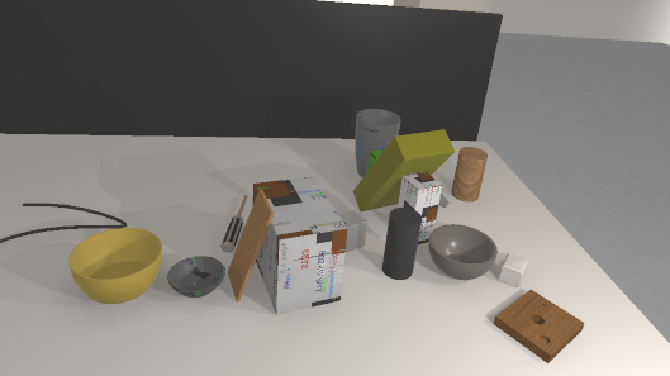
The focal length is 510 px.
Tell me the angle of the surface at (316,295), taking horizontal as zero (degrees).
About 90°
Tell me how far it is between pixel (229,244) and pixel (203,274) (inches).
About 2.2in
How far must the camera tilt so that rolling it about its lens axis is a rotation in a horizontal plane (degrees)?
About 60°
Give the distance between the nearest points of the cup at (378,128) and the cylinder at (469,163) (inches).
About 4.5in
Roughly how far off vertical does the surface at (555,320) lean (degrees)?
About 90°
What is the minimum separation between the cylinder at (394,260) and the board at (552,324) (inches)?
About 5.0in
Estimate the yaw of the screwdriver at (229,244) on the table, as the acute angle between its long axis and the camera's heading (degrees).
About 1°
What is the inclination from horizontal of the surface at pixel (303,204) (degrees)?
About 0°
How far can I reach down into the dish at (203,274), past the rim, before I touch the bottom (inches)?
About 0.7in
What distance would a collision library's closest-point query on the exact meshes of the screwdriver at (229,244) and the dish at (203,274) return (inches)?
About 1.5in
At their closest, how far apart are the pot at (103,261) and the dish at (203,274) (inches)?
About 0.5in
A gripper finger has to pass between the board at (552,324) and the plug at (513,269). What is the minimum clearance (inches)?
About 0.7in
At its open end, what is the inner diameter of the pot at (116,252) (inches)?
About 3.9in
